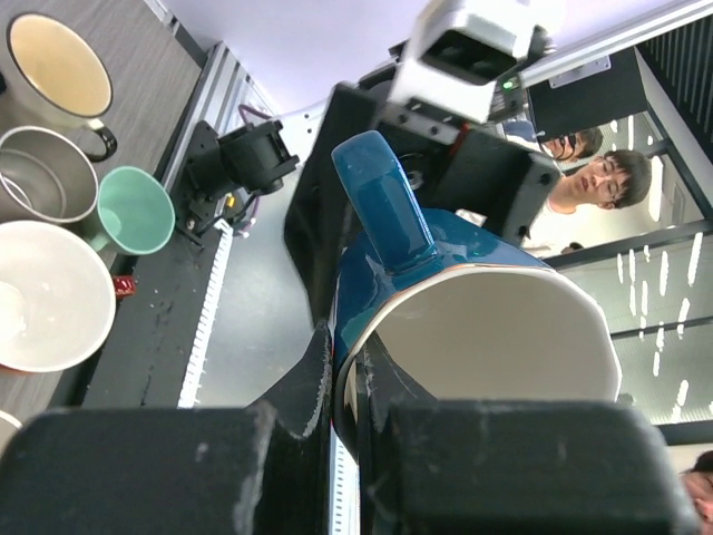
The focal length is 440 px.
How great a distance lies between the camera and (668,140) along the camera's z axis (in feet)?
12.632

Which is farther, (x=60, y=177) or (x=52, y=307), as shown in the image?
(x=60, y=177)

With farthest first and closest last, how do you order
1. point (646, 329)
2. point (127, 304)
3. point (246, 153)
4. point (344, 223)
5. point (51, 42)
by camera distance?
point (646, 329) > point (246, 153) > point (127, 304) > point (51, 42) > point (344, 223)

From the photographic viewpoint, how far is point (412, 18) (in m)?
0.730

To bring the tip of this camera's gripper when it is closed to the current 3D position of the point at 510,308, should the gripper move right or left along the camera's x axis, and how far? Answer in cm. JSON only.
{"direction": "right", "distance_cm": 5.3}

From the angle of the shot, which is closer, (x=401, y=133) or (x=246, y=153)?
(x=401, y=133)

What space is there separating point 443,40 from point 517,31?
0.110 ft

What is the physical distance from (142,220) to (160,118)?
18.5 centimetres

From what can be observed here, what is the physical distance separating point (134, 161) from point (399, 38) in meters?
0.498

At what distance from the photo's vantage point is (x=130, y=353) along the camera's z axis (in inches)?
17.92

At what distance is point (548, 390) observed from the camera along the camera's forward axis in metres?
0.139

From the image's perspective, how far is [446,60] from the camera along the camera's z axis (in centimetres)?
22.3

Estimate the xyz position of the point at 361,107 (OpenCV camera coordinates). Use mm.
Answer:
(2, -80, 214)

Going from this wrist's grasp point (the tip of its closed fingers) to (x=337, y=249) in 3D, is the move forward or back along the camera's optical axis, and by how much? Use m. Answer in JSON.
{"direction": "forward", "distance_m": 0.072}

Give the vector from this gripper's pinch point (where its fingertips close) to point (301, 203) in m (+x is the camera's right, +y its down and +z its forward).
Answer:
(-0.029, -0.056, 0.101)

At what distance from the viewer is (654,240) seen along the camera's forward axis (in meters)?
3.803

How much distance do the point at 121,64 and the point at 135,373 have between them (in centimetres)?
38.4

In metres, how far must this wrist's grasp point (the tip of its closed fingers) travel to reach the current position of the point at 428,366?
0.035

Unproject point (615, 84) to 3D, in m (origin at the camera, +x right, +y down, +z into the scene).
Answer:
(0.526, -0.379, 0.882)

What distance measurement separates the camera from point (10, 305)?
1.009 ft

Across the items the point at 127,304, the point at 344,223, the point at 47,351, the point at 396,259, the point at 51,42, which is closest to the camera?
the point at 396,259

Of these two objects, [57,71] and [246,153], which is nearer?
[57,71]

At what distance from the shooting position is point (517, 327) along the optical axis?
142 millimetres

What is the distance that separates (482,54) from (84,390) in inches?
16.96

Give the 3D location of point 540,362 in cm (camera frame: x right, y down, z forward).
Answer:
(5.9, 3.0, 13.9)

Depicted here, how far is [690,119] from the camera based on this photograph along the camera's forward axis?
12.355 ft

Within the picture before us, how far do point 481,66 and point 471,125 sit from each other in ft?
0.108
